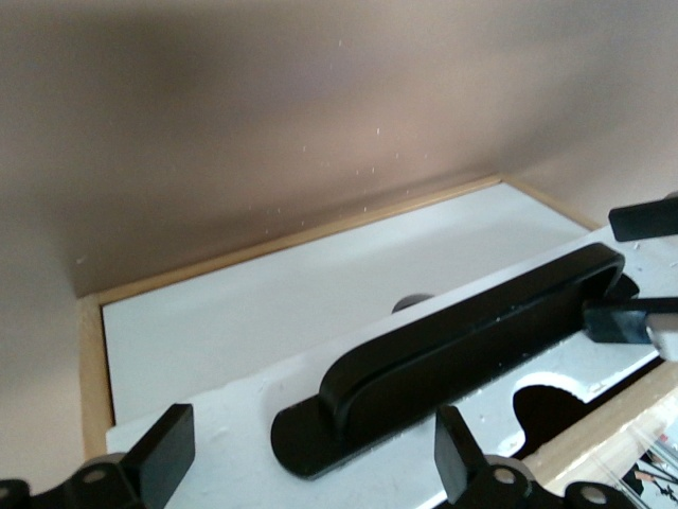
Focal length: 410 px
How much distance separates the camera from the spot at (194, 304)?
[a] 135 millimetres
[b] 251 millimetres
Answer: b
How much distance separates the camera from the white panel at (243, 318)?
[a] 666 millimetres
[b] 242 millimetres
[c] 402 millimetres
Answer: b
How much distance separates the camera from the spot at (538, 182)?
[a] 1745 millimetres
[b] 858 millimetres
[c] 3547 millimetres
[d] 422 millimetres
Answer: d
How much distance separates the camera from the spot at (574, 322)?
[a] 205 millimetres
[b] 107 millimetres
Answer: a
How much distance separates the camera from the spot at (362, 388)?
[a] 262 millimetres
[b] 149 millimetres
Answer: b
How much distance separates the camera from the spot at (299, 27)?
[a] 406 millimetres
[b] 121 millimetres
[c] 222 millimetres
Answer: c
